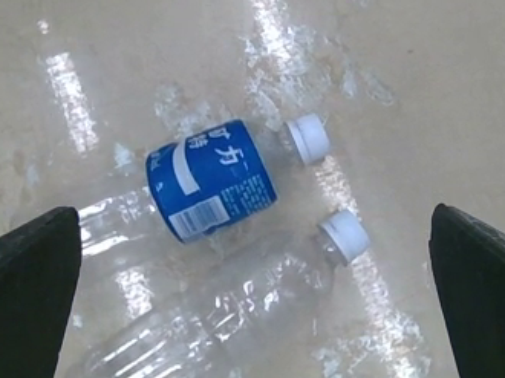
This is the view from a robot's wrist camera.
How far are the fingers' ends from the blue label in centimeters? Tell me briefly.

The gap is 22.0 cm.

